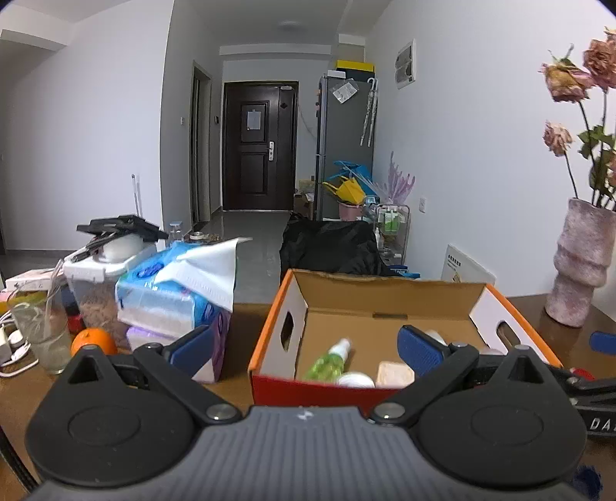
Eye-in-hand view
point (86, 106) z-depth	188 cm
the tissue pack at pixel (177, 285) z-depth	26 cm
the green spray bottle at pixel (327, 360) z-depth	31 cm
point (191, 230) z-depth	330 cm
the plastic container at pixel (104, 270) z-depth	28 cm
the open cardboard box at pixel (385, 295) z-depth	44 cm
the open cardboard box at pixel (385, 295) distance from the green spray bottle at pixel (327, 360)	17 cm
